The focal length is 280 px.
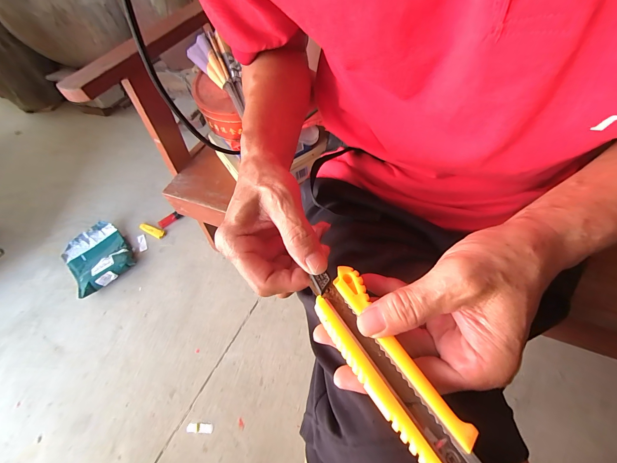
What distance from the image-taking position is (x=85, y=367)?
2.653 ft

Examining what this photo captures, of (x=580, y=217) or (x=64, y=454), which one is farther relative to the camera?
(x=64, y=454)

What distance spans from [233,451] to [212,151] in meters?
0.757

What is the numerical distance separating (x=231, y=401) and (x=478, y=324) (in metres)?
0.748

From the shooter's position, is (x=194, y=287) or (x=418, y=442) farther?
(x=194, y=287)

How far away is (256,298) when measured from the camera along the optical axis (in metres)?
0.913

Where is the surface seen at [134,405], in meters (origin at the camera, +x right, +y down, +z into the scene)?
(-0.462, 0.460, 0.747)

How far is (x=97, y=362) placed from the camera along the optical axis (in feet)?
2.675

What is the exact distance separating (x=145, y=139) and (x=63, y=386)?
1.220m

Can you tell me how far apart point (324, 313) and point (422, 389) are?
72mm

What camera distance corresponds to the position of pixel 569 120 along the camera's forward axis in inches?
7.75

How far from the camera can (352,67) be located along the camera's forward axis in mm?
238

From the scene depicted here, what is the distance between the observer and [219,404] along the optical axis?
0.729 meters

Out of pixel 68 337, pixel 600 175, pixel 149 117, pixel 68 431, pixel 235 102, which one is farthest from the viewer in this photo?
pixel 68 337

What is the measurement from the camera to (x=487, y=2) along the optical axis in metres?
0.156

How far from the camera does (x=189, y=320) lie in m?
0.869

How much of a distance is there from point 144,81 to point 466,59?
653mm

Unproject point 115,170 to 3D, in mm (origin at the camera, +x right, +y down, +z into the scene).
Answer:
(-940, -298, 1368)

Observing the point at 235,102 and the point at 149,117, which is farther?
the point at 149,117

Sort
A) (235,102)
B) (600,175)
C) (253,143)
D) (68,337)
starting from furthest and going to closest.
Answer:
1. (68,337)
2. (235,102)
3. (253,143)
4. (600,175)

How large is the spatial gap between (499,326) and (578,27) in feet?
0.541

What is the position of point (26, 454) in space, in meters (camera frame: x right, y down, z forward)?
(-0.691, 0.545, 0.688)

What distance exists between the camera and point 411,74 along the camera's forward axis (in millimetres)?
230
